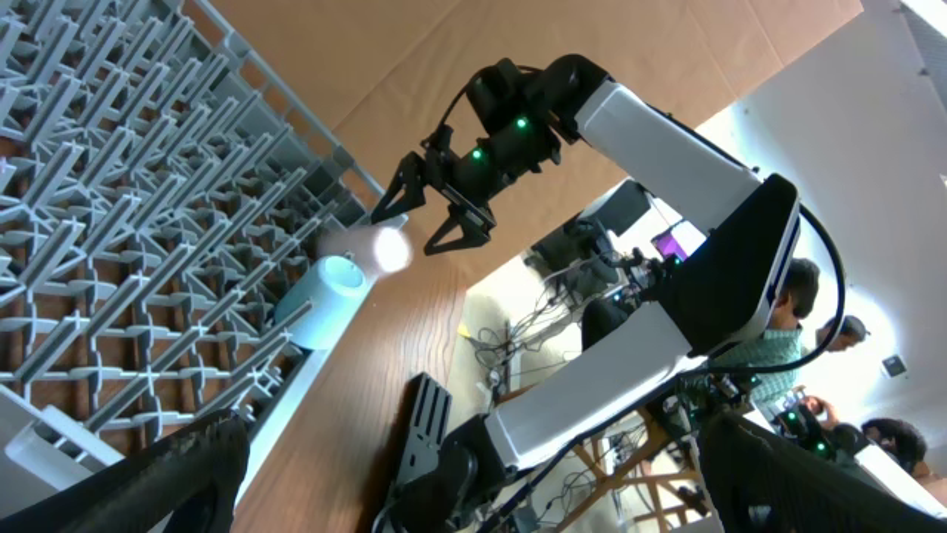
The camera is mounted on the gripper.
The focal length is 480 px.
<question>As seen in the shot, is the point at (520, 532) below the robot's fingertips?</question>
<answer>yes</answer>
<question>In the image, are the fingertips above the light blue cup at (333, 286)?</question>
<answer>no</answer>
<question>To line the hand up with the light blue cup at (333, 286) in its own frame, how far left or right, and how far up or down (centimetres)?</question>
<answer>14.4cm to the left, 15.7cm down</answer>
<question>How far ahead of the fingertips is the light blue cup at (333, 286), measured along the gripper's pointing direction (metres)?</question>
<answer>0.352m</answer>
